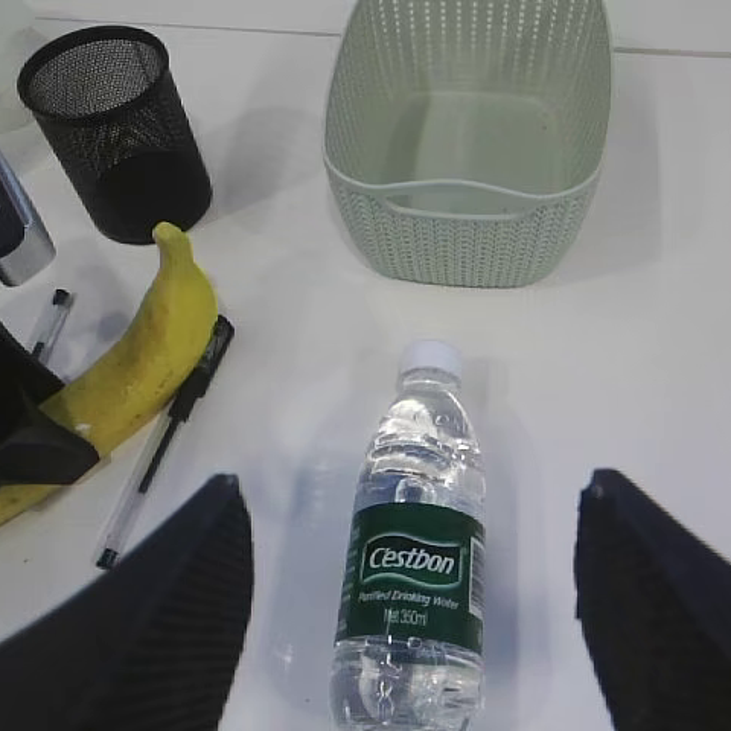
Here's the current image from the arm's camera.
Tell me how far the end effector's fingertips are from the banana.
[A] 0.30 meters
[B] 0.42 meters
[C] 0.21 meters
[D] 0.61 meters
A
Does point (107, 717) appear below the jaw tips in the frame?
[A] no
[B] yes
B
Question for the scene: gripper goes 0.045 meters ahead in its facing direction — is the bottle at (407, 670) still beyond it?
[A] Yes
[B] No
A
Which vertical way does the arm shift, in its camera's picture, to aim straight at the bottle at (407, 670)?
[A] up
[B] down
B
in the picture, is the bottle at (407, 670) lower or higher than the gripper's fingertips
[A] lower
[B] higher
A
